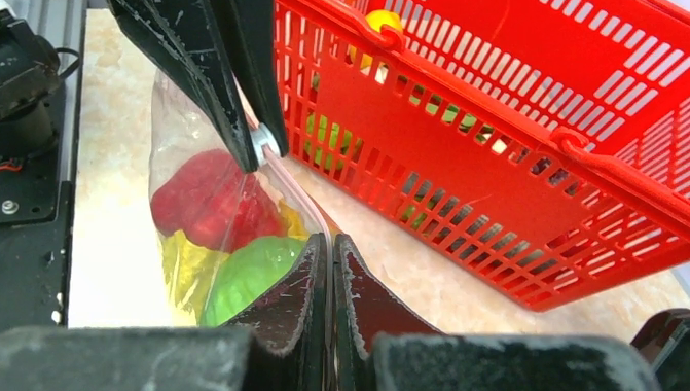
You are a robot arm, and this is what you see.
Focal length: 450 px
Input: In this image, is the surface at x=38, y=91 over 170 mm away from the camera?
Output: Yes
Input: Farther one, the surface at x=437, y=2 or the surface at x=222, y=135? Answer in a sentence.
Output: I'd go with the surface at x=437, y=2.
Input: Compute the depth of the surface at x=150, y=34 in camera coordinates. In millimetres, please. Answer in a sentence.
Output: I'd estimate 158 mm.
Input: What distance is the surface at x=384, y=193 from the camera at? In millimetres, please. Tell me briefly.
Output: Depth: 486 mm.
Input: How far is the surface at x=437, y=2 to the surface at x=150, y=34? In millimetres, please. Tell me briefly.
Output: Approximately 513 mm.
Input: Checking: how far is the surface at x=384, y=193 from the surface at x=222, y=135? In millimetres, please. Answer in a sentence.
Output: I get 329 mm.
Input: how far between the surface at x=486, y=63 and the surface at x=38, y=91
In millimetres, please. Answer in a sentence.
Output: I get 525 mm.
Input: In terms of depth, which comes first from the camera: the surface at x=679, y=70 or the surface at x=486, y=63? Answer in a sentence.
Output: The surface at x=679, y=70 is nearer the lens.
